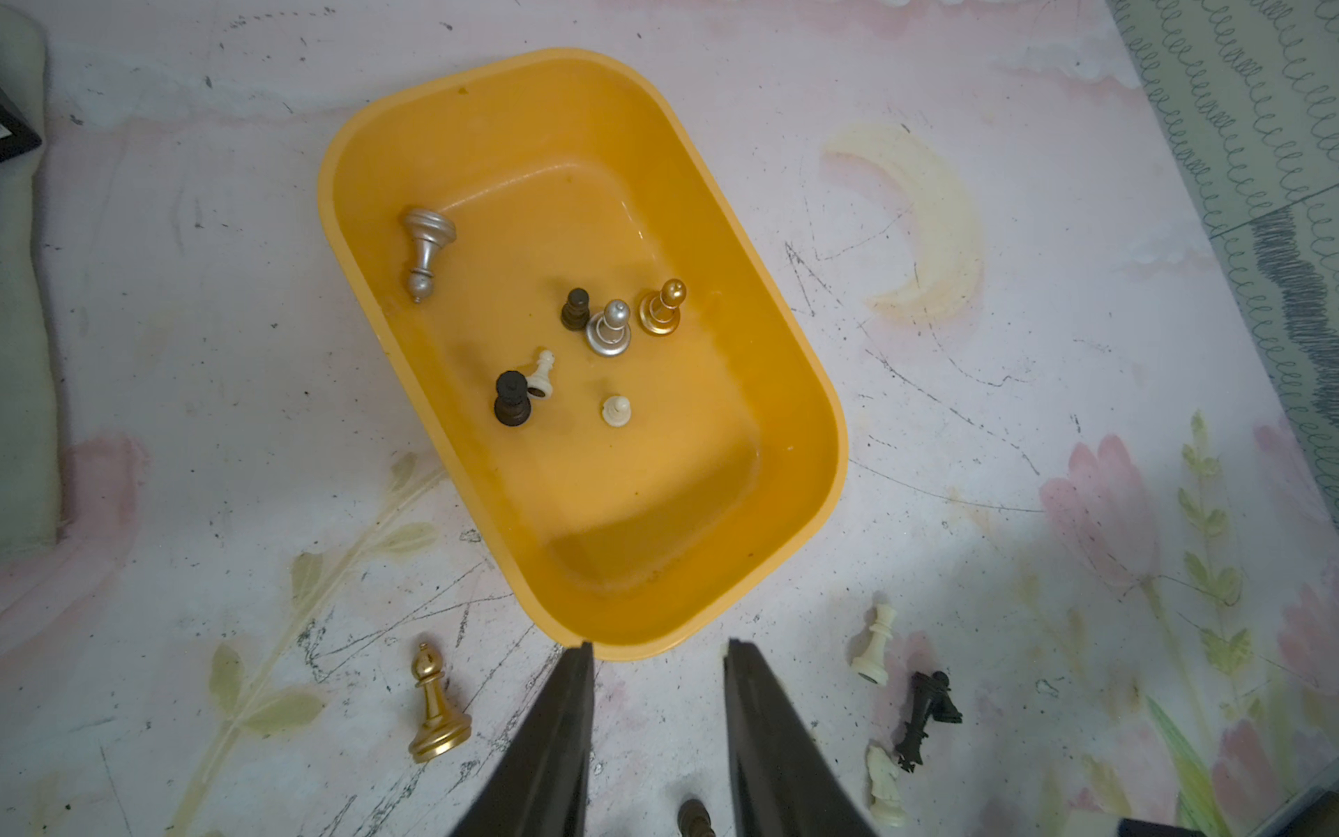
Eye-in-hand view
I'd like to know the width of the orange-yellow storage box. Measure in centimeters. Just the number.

16.2

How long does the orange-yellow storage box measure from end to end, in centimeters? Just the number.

24.4

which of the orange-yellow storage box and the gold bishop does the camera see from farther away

orange-yellow storage box

